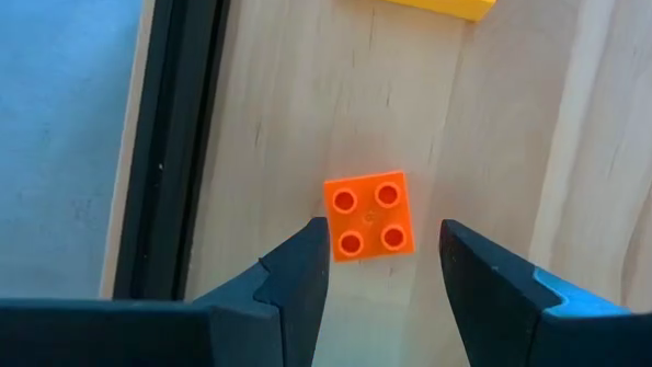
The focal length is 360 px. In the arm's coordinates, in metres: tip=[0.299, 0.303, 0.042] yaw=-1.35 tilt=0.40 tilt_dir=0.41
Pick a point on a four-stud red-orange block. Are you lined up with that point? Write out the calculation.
Four-stud red-orange block: at (368, 215)
Where the gripper would land: (385, 226)
Gap right in the picture ≈ -0.007 m
Gap up in the picture ≈ 0.004 m
Picture right, in the arm's axes = (cos(yaw), sin(yaw)) = (cos(-1.35), sin(-1.35)) = (0.219, -0.976)
Picture up, in the arm's axes = (-sin(yaw), cos(yaw)) = (0.976, 0.219)
Move = gap right * picture right + gap up * picture up = -0.007 * (0.219, -0.976) + 0.004 * (0.976, 0.219) = (0.002, 0.008) m
Goal = tip + move = (0.299, 0.303) + (0.002, 0.008) = (0.301, 0.311) m
Length of the move = sqrt(0.002^2 + 0.008^2) = 0.008 m
Lined up (within 0.02 m)? 0.008 < 0.02, so yes
